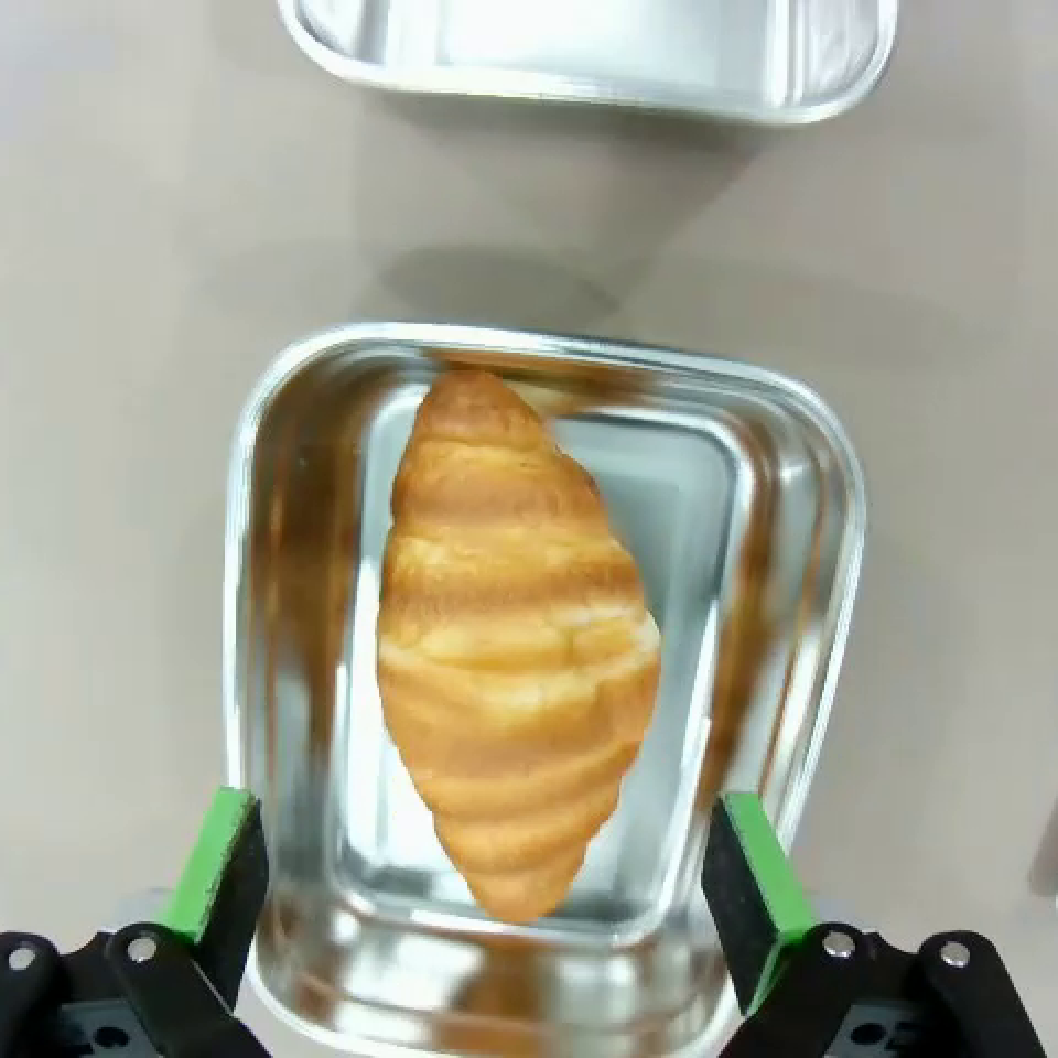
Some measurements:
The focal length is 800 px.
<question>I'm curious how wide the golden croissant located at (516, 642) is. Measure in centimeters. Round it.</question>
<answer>7 cm.</answer>
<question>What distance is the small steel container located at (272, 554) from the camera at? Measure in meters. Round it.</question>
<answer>0.17 m.</answer>
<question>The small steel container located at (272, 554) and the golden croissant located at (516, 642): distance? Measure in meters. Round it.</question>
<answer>0.06 m.</answer>
